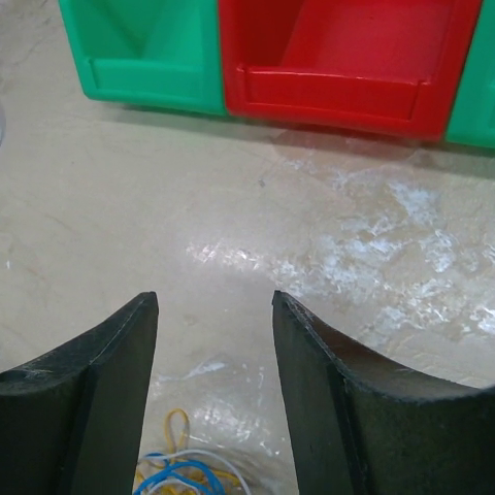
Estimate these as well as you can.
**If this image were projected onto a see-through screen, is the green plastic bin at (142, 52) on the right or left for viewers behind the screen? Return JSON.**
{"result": "right"}

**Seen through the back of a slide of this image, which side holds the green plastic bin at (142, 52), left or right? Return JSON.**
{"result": "right"}

